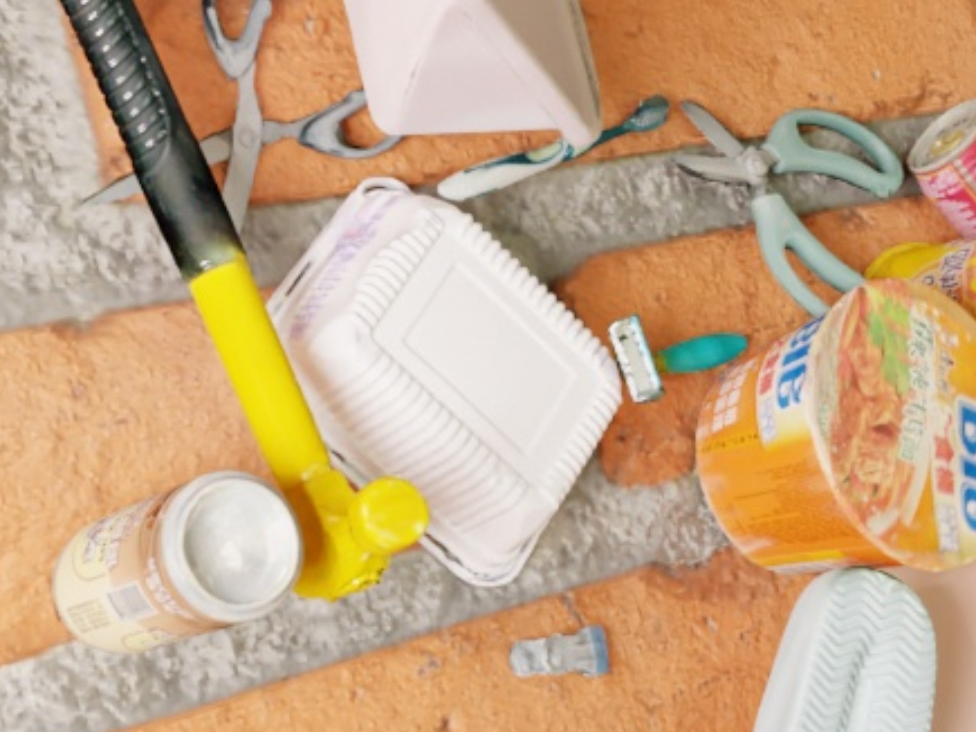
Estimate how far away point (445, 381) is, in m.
0.928
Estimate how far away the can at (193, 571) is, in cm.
81.4
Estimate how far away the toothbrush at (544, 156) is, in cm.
103.3
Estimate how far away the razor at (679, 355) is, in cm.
105.1
